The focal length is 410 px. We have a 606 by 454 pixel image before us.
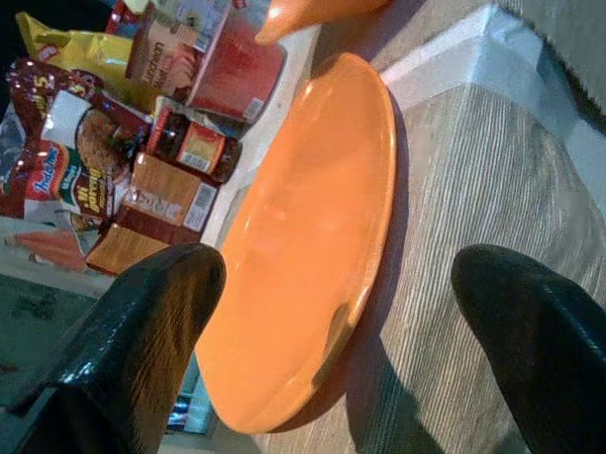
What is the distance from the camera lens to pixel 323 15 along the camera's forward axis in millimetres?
224

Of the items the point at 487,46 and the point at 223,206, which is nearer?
the point at 487,46

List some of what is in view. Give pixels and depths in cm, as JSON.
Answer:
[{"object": "plate", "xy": [302, 254], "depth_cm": 22.3}]

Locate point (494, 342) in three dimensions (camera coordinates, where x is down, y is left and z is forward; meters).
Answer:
(0.026, -0.042, 0.088)

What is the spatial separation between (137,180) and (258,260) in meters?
0.286

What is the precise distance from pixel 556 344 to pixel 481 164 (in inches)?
4.00

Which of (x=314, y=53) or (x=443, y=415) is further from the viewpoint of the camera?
(x=314, y=53)

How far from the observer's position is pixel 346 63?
226 mm

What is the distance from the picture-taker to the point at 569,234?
0.549ft

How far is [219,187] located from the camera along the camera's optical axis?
0.534m

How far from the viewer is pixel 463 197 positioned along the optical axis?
0.151 meters

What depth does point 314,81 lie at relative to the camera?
271 millimetres

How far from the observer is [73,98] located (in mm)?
459

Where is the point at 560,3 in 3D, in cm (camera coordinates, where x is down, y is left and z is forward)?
(-10.3, -11.8, 18.1)

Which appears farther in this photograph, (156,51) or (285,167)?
(156,51)

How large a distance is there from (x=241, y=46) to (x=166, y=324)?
0.412 meters

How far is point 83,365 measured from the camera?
58 mm

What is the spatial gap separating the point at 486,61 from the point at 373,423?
14.8 centimetres
